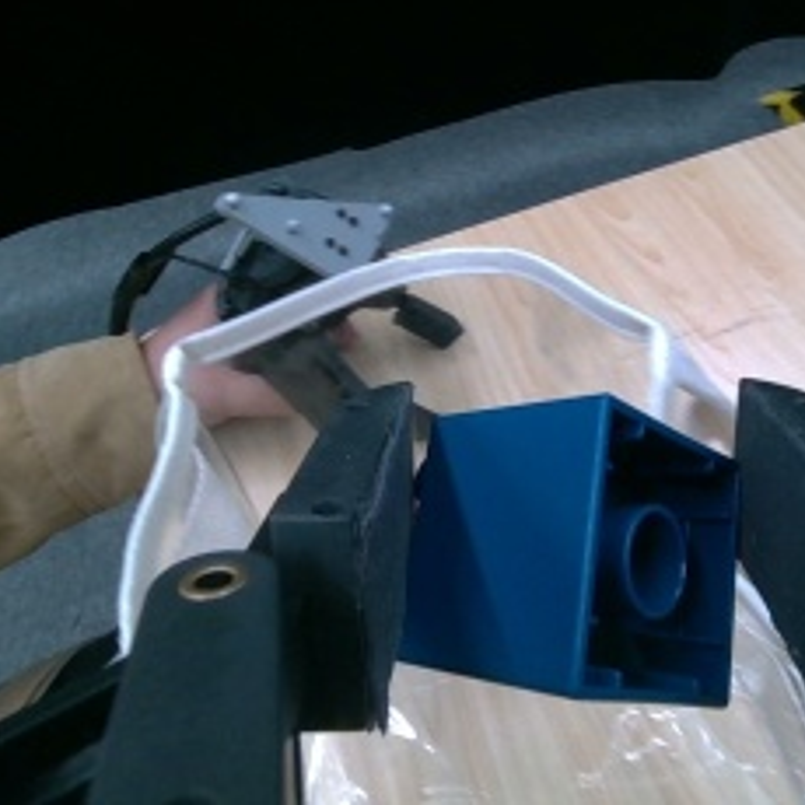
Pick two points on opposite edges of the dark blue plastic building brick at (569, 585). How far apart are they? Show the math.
True span ≈ 3.3 cm
Endpoints: (563, 693), (580, 400)
Span in the image = √((580 - 563)² + (693 - 400)²) = 293 px
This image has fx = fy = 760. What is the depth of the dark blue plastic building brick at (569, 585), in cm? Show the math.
Depth = focal length · true span / span in the image = 760 · 3.3 / 293 = 8.6 cm
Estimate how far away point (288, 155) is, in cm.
138.6
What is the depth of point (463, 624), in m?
0.092
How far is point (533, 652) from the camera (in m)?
0.085
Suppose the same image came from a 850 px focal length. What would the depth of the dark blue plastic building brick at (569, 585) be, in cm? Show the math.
Depth = focal length · true span / span in the image = 850 · 3.3 / 293 = 9.6 cm
